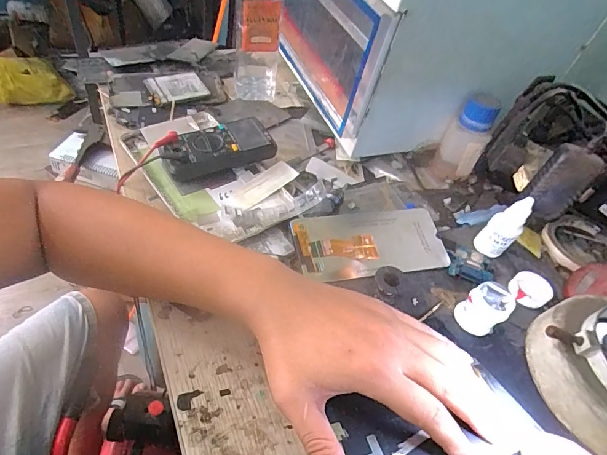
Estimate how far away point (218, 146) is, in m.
0.463
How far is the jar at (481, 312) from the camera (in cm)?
36.8
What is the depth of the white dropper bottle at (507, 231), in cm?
41.7
